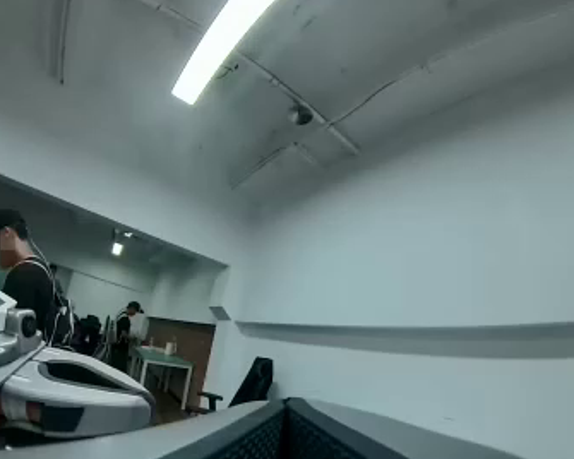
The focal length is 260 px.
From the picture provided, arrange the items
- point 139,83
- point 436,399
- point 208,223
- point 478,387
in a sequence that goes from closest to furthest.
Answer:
point 478,387, point 436,399, point 139,83, point 208,223

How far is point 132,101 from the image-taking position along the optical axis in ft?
7.93

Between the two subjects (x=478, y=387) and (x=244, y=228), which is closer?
(x=478, y=387)

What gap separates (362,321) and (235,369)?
5.961 ft

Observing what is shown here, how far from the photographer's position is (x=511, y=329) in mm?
991

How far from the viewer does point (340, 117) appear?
78.61 inches

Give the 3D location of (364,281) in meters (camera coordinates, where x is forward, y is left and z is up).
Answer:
(1.706, -0.535, -0.352)

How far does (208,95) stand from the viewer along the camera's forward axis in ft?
7.45

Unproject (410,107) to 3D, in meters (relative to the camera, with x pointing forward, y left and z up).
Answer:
(1.840, -0.935, 0.972)

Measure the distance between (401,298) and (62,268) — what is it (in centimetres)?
644.2

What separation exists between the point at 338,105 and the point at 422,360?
202.0cm

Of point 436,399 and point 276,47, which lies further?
point 276,47

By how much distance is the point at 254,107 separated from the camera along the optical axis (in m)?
2.31

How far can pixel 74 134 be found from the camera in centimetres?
222.8

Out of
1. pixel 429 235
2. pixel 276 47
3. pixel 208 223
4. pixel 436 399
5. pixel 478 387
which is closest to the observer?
pixel 478 387

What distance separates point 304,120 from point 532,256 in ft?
5.50

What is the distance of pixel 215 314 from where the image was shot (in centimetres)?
306.5

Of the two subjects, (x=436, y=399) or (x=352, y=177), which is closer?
(x=436, y=399)

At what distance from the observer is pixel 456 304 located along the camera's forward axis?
1159 millimetres

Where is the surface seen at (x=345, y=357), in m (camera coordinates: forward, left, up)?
(1.705, -0.431, -0.927)

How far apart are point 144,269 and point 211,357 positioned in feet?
12.42

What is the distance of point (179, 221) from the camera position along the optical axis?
2849 mm

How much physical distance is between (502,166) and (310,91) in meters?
1.51
